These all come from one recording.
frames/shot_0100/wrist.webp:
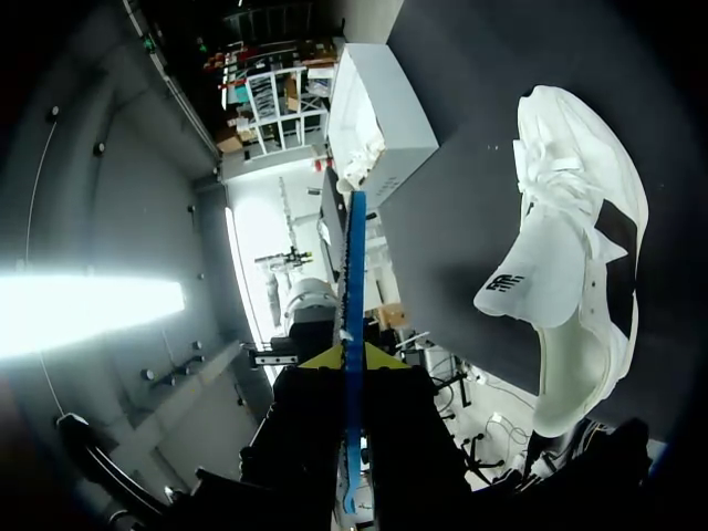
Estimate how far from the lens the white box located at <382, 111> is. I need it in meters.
0.32

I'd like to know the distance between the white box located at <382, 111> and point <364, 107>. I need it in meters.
0.29

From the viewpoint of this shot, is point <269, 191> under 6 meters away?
Yep.

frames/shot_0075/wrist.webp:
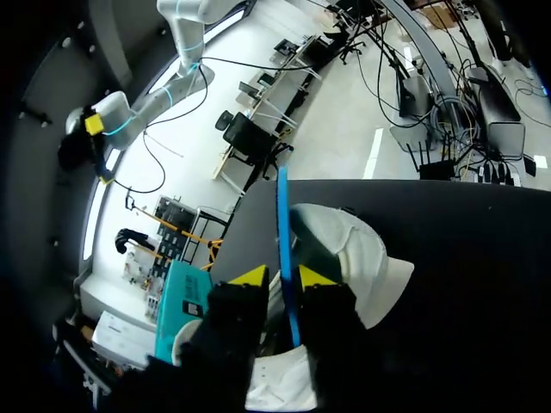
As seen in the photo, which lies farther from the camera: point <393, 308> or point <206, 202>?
point <206, 202>

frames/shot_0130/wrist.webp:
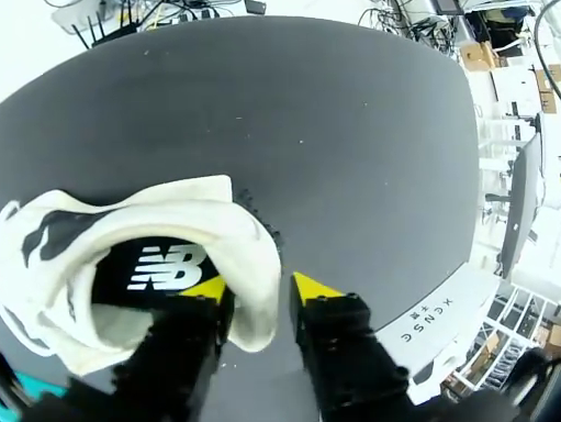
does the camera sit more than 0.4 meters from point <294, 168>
Nope.

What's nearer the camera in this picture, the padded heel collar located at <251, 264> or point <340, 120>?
padded heel collar located at <251, 264>

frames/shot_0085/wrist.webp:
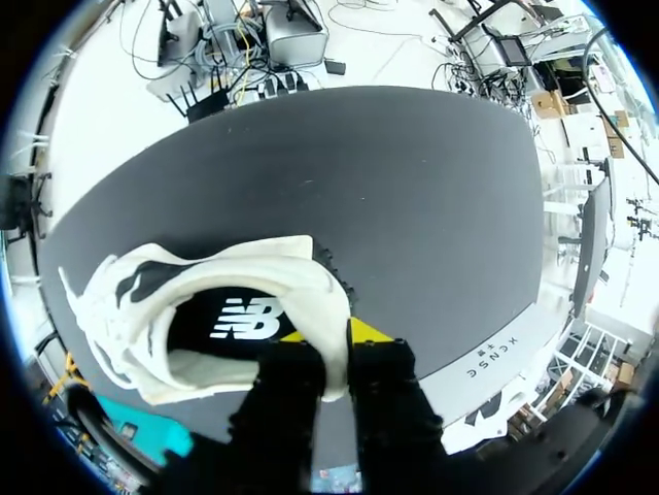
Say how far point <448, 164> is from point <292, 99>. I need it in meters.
0.19

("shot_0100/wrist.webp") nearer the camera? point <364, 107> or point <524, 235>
point <524, 235>

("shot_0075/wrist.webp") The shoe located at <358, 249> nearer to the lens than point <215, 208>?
Yep.

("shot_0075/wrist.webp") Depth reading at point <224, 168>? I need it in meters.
3.07

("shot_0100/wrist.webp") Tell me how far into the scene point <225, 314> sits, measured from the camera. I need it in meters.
4.07

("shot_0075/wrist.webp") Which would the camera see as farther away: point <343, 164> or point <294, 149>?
point <294, 149>

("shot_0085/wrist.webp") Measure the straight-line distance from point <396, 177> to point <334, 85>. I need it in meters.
0.97

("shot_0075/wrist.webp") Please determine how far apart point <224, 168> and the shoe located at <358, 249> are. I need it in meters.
3.19

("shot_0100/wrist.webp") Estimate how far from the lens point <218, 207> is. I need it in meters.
4.16

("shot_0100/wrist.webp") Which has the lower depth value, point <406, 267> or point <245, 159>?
point <406, 267>

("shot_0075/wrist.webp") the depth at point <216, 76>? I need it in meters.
2.83

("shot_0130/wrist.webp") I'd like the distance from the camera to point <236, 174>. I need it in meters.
0.18

